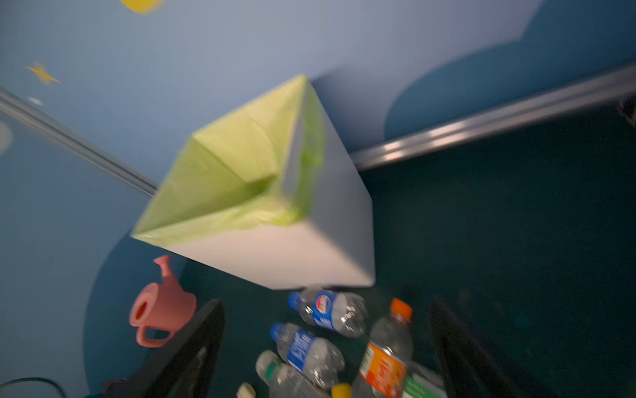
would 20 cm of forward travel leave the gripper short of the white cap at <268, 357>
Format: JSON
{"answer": false}
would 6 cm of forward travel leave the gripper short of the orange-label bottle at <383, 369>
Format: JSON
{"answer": true}
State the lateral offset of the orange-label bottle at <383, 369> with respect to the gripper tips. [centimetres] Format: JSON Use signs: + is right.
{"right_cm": 9.1}
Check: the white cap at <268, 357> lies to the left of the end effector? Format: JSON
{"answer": true}
